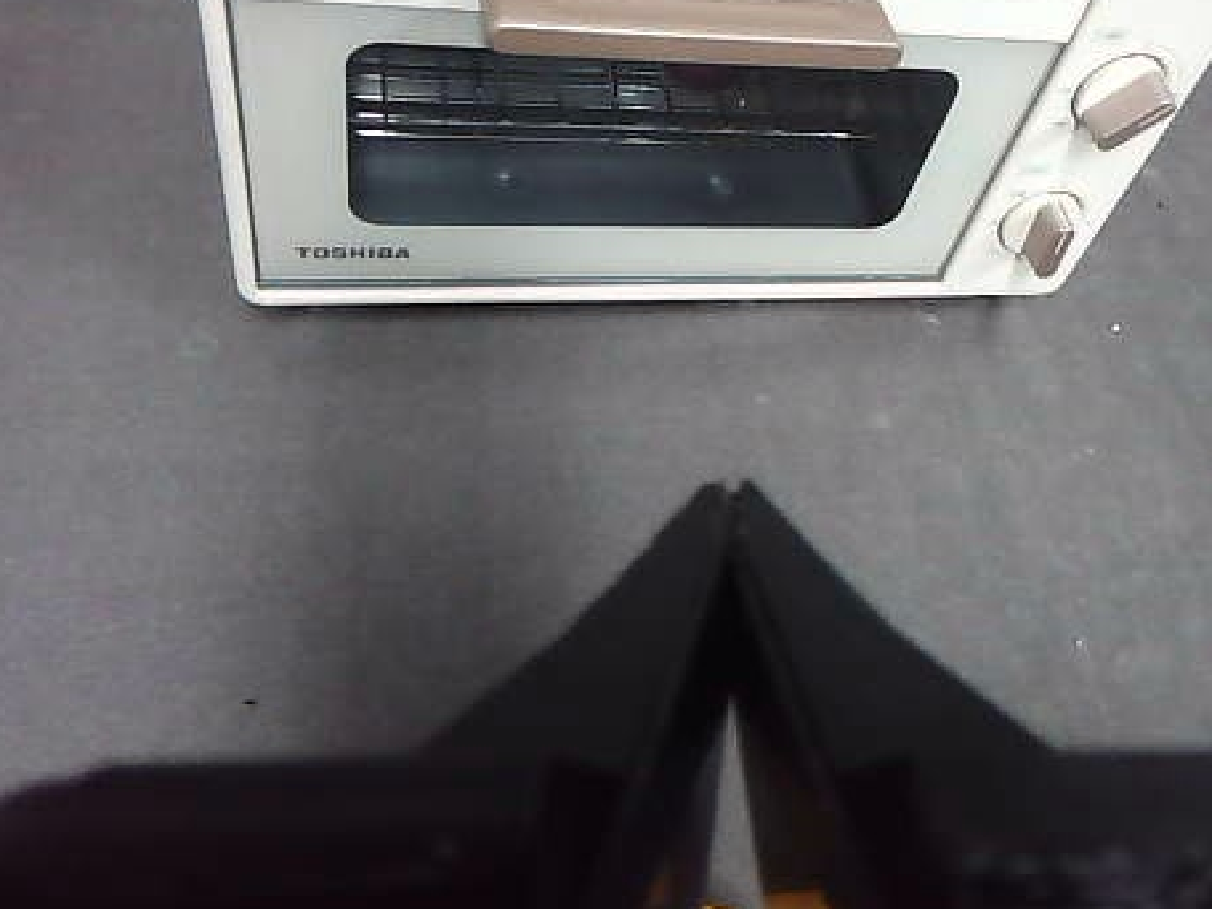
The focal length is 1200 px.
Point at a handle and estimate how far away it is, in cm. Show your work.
Pixel: (551, 19)
Endpoints: (483, 12), (899, 40)
Size in pixels = √((899 − 483)² + (40 − 12)²) = 417 px
Physical size ≈ 13.3 cm
Depth = focal length × physical size ÷ size in pixels = 1200 × 13.3 ÷ 417 = 38.3 cm
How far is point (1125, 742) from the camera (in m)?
0.465
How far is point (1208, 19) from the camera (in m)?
0.447
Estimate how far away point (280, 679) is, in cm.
41.4
